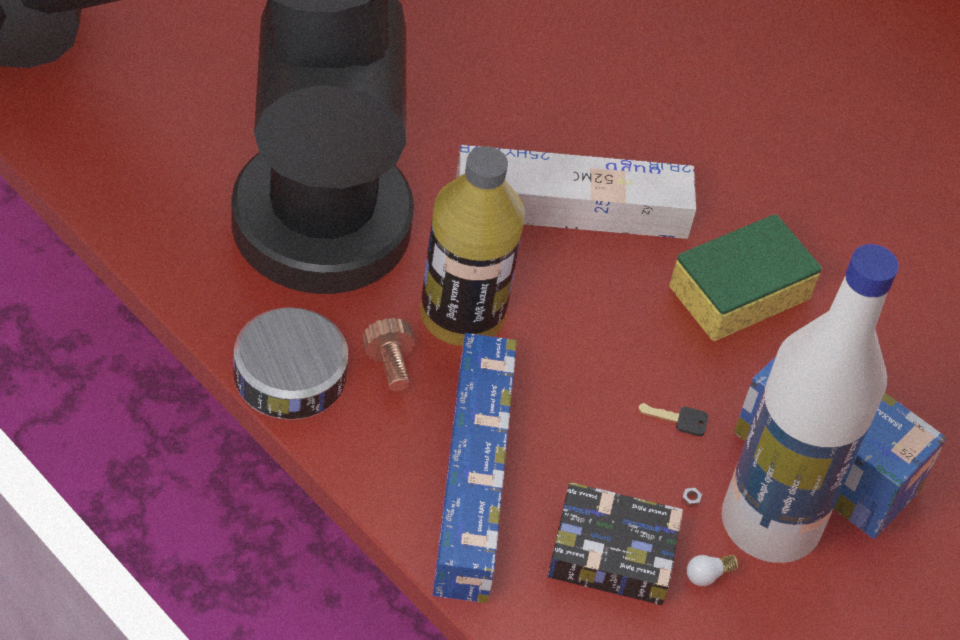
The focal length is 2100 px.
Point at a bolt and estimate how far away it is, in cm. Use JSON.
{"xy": [390, 348], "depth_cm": 158.6}
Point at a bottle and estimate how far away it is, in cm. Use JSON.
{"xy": [812, 419], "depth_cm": 139.8}
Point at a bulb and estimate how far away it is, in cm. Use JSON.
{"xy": [709, 568], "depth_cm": 150.2}
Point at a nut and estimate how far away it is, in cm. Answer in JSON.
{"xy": [691, 493], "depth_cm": 156.2}
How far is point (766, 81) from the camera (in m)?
1.842
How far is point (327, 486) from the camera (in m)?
1.535
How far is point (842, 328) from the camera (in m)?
1.356
